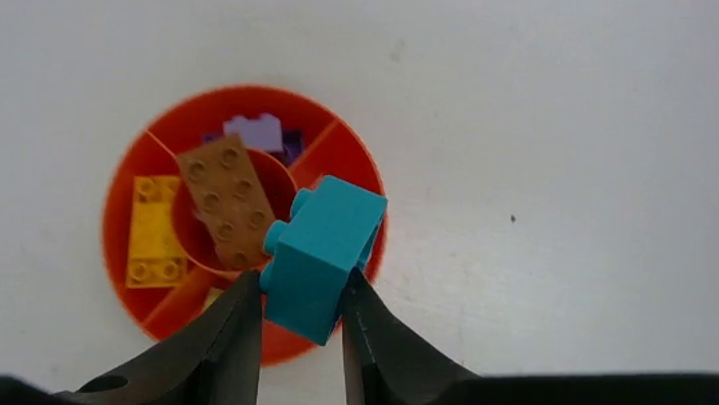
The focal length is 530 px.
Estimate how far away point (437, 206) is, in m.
0.365
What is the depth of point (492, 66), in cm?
38.8
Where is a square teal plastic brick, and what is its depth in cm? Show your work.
Position in the image: (326, 241)
Opposite edges: (279, 323), (349, 183)
Size in pixels = sqrt((349 - 279)^2 + (323 - 183)^2) = 157 px
Physical size: about 4.3 cm
Depth = focal length * physical size / size in pixels = 530 * 4.3 / 157 = 14.5 cm
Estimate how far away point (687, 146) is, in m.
0.373
